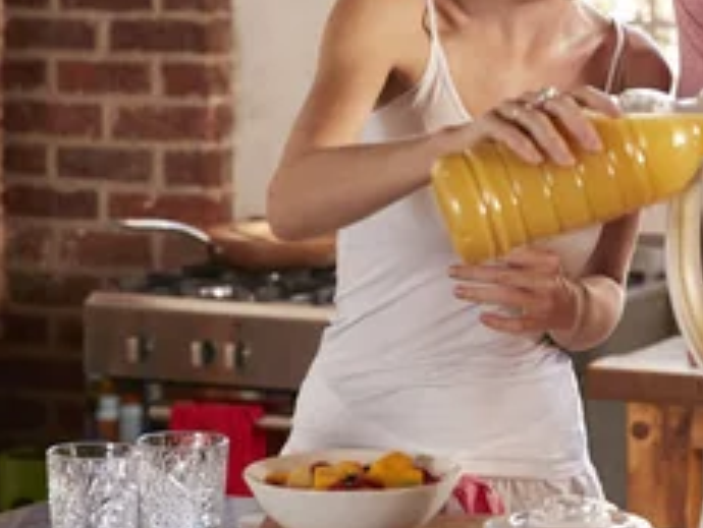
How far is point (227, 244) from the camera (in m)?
4.410
